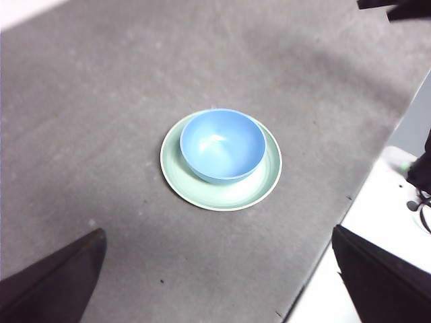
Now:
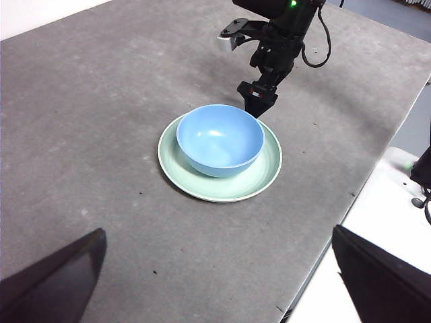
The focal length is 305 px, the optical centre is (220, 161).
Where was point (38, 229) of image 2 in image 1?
[50, 241]
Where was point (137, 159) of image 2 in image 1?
[140, 166]
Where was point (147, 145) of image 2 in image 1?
[150, 149]
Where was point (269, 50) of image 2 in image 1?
moved
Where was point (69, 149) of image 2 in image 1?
[73, 157]
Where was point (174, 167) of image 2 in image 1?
[177, 174]
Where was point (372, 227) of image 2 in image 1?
[367, 232]
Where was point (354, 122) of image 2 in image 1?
[354, 120]
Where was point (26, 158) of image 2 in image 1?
[31, 167]
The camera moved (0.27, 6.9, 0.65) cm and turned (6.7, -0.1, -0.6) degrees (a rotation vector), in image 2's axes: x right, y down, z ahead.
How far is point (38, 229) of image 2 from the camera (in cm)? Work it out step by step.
Same point in image 1: (50, 241)
Lens distortion: small
Without the rotation = (50, 241) rotated by (-6.7, 0.1, 0.6) degrees = (43, 279)
Parallax in y = 279 - 229 = 50 px
Pixels from centre = 279 - 161 = 118 px
Depth = (focal length * move down - pixels from centre * move ahead) / parallax = (305 * 6.9 - 118 * 0.65) / 50 = (2104.5 - 76.7) / 50 = 2027.8 / 50 = 40.6 cm
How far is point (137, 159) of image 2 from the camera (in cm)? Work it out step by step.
Same point in image 1: (140, 166)
Lens distortion: small
Without the rotation = (140, 166) rotated by (-6.7, 0.1, 0.6) degrees = (140, 201)
Parallax in y = 201 - 159 = 42 px
Pixels from centre = 201 - 161 = 40 px
Depth = (focal length * move down - pixels from centre * move ahead) / parallax = (305 * 6.9 - 40 * 0.65) / 42 = (2104.5 - 26) / 42 = 2078.5 / 42 = 49.5 cm
